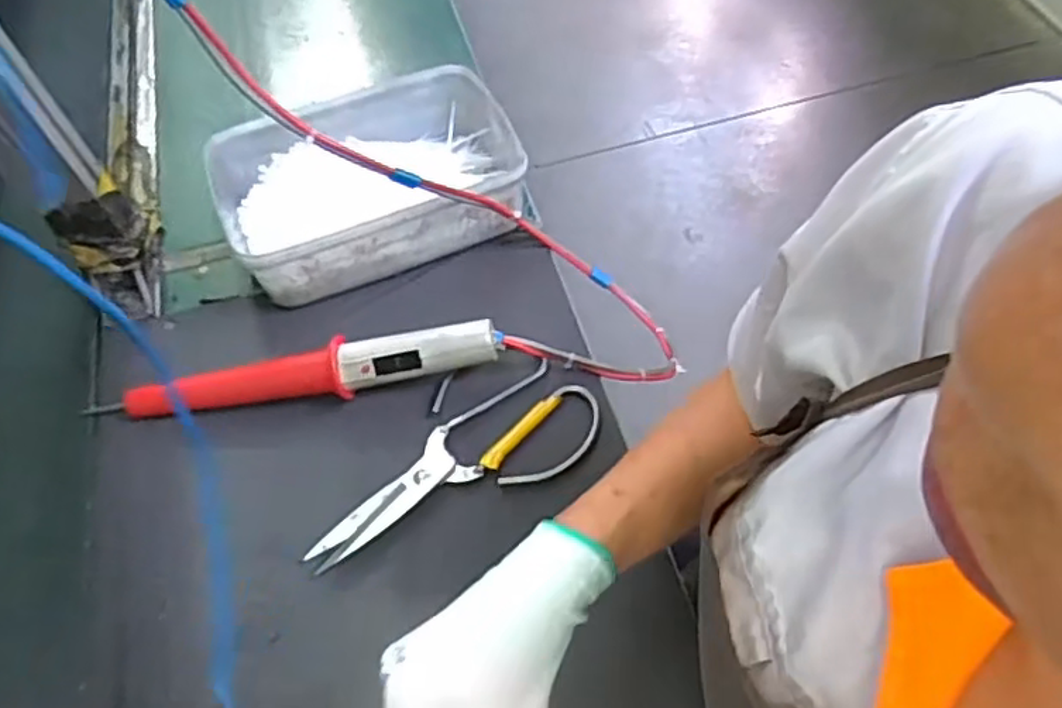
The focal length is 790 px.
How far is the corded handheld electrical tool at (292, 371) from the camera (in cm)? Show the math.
Edge pixels: (124, 394), (504, 347)
Actual size parallel to the image plane ≈ 26.2 cm
Size in the image = √((504 − 124)² + (394 − 347)²) = 383 px
Depth = focal length × actual size / size in the image = 790 × 26.2 / 383 = 54.0 cm
